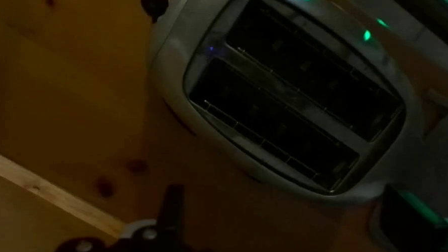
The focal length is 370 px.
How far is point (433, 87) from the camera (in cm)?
44.6
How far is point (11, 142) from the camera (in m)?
0.474
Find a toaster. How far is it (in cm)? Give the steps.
Pixel: (279, 79)
Edges: (230, 158), (341, 9)
Apparent size = sqrt((341 - 230)^2 + (158 - 9)^2) = 186 px
Real size: about 13.9 cm
Distance from the camera = focal length * real size / apparent size = 370 * 13.9 / 186 = 27.7 cm
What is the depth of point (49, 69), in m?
0.449
